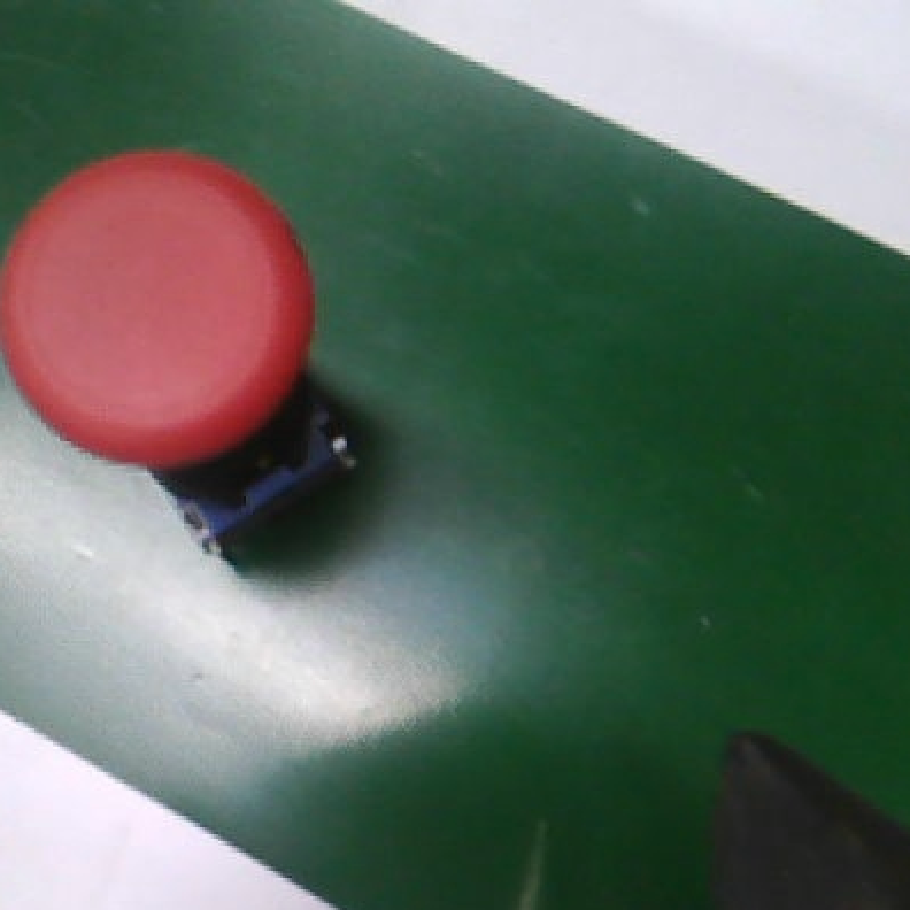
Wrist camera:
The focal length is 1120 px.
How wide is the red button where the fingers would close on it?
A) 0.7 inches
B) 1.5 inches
B

